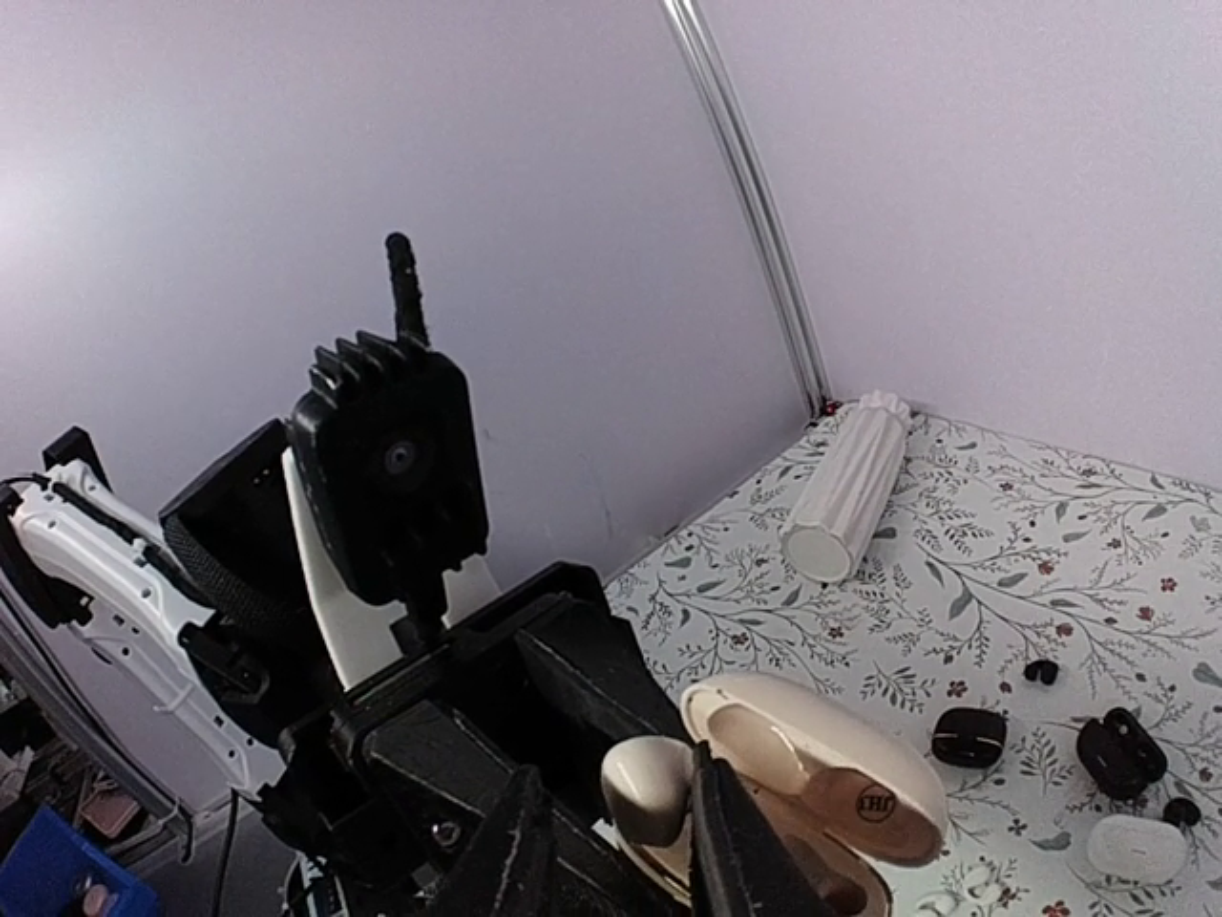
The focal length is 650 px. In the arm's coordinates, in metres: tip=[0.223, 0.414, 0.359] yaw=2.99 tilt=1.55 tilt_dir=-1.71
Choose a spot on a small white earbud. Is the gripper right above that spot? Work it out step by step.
Small white earbud: at (646, 768)
Where the gripper would land: (621, 788)
Gap right in the picture ≈ 0.006 m
Gap up in the picture ≈ -0.002 m
Picture right, in the arm's axes = (cos(yaw), sin(yaw)) = (cos(2.99), sin(2.99)) = (-0.989, 0.151)
Picture up, in the arm's axes = (-sin(yaw), cos(yaw)) = (-0.151, -0.989)
Move = gap right × picture right + gap up × picture up = 0.006 × (-0.989, 0.151) + (-0.002) × (-0.151, -0.989) = (-0.006, 0.003) m
New position = tip + move = (0.223, 0.414) + (-0.006, 0.003) = (0.217, 0.417) m
Length of the move = √((-0.006)² + 0.003²) = 0.007 m
Lined up (within 0.02 m)? 0.007 < 0.02, so yes
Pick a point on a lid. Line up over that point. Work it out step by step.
Lid: at (791, 740)
Where the gripper would land: (621, 788)
Gap right in the picture ≈ 0.028 m
Gap up in the picture ≈ 0.004 m
Picture right, in the arm's axes = (cos(yaw), sin(yaw)) = (cos(2.99), sin(2.99)) = (-0.989, 0.151)
Picture up, in the arm's axes = (-sin(yaw), cos(yaw)) = (-0.151, -0.989)
Move = gap right × picture right + gap up × picture up = 0.028 × (-0.989, 0.151) + 0.004 × (-0.151, -0.989) = (-0.028, 0.000) m
New position = tip + move = (0.223, 0.414) + (-0.028, 0.000) = (0.195, 0.414) m
Length of the move = √((-0.028)² + 0.000²) = 0.028 m
Lined up to begin with (within 0.02 m)? 0.028 ≥ 0.02, so no
